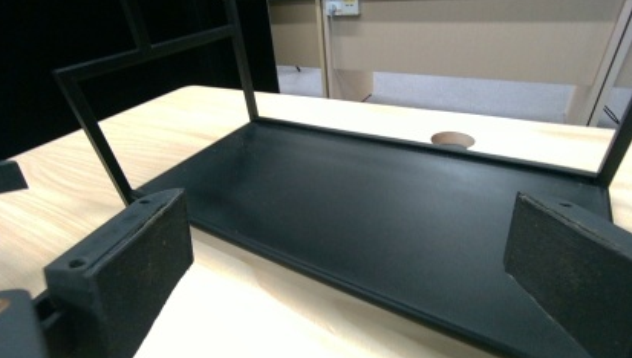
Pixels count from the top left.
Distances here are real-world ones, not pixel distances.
How long would a straight line from point column 513, row 305 to point column 127, row 224 be? No need to be exact.
About 0.3 m
Which is the more distant of point column 447, row 37 and point column 127, row 224?
Point column 447, row 37
what depth is point column 331, row 31 at
No need to be exact.
About 1.6 m
Compared to point column 513, row 305, how much farther from the lens is point column 436, row 48? No need to be exact.
About 1.1 m
How far is point column 498, row 34 from me, looking through this camera? No need to be exact.
About 1.2 m
What's the straight distance from point column 331, row 31 over to point column 559, row 75? No need to be exact.
About 1.0 m
What depth does the camera see point column 559, row 75 at? No need to be exact.
About 1.2 m
